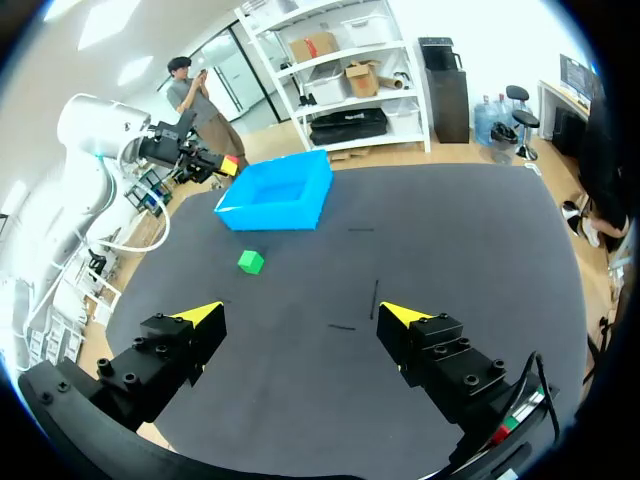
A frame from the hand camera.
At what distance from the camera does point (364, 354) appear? 21.7 centimeters
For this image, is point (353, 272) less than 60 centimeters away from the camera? yes
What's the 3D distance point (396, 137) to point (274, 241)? 161.6 centimeters
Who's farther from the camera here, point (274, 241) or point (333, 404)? point (274, 241)
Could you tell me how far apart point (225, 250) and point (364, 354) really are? 36.1 centimeters
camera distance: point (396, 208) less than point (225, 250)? yes
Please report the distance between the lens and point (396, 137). 154.5 centimeters
